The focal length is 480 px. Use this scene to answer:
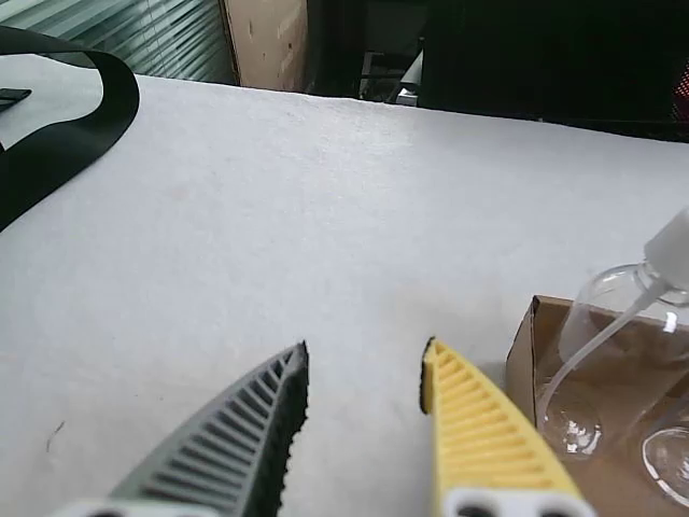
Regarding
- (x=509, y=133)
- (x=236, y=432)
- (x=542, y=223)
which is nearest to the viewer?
(x=236, y=432)

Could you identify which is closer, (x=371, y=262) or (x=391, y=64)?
(x=371, y=262)

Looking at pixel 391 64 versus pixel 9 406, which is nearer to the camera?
pixel 9 406

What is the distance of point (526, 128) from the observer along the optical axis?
1.502 ft

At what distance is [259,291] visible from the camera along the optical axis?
1.017 feet

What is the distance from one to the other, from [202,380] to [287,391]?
17.5 centimetres

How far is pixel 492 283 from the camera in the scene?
32.0 centimetres

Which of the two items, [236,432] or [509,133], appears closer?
[236,432]

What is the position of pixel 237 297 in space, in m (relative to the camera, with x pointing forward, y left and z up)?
(0.306, 0.068, -0.024)

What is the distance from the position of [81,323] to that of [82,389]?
0.151ft

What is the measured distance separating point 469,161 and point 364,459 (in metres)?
0.275

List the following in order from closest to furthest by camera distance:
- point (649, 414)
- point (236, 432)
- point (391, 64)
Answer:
point (236, 432) < point (649, 414) < point (391, 64)

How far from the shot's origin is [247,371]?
0.270 meters

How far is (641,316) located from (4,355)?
31.3cm

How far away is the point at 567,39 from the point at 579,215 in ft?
0.882

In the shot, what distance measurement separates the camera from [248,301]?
1.000 feet

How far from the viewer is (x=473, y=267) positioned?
0.330 meters

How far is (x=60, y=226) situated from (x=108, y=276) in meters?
0.068

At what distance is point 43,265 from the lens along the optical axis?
1.055 ft

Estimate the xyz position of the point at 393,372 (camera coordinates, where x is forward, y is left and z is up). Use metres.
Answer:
(0.271, -0.027, -0.063)

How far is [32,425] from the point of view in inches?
9.61

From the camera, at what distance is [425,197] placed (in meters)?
0.382

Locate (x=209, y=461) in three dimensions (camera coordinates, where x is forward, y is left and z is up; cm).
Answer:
(8.5, 2.4, -3.5)
